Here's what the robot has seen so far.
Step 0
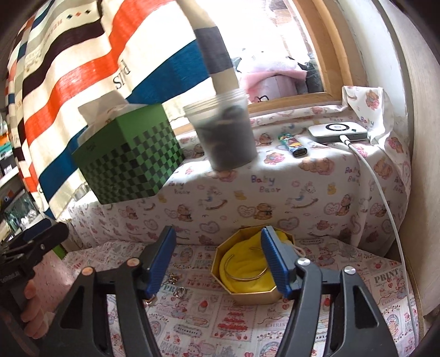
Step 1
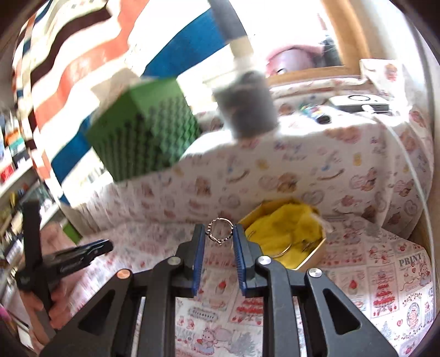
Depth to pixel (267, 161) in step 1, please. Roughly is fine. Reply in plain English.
Estimated at 0.20 m.

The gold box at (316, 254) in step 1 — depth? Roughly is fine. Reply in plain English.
Its depth is about 0.15 m.

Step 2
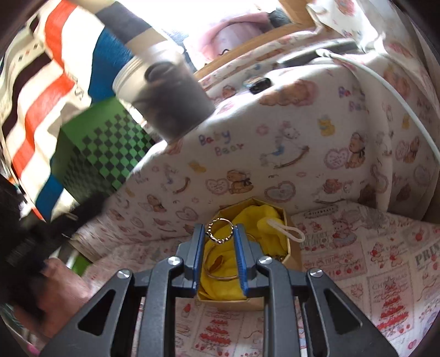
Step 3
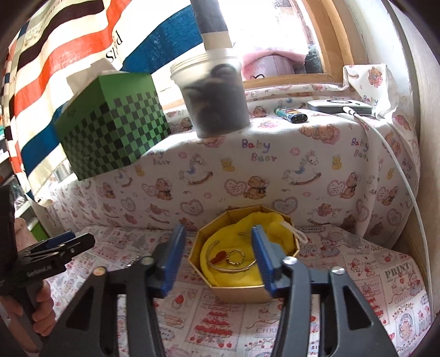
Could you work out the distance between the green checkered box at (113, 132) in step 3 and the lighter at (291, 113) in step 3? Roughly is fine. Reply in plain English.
It's about 0.22 m.

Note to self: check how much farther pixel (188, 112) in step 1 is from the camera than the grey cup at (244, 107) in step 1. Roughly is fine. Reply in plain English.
About 0.10 m further away.

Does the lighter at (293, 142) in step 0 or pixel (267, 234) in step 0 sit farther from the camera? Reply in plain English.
The lighter at (293, 142) in step 0 is further.

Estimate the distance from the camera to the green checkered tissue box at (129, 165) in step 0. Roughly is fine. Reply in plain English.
About 0.22 m.

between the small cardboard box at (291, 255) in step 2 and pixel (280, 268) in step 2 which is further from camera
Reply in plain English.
That's the small cardboard box at (291, 255) in step 2.

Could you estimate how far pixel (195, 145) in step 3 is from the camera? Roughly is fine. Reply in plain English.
Somewhere near 0.19 m.

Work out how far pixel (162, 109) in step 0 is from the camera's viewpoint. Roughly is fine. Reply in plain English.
Estimated at 0.29 m.

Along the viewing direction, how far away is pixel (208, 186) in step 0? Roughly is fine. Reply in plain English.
Looks like 0.24 m.

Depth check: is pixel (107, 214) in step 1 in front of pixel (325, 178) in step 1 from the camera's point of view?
No.

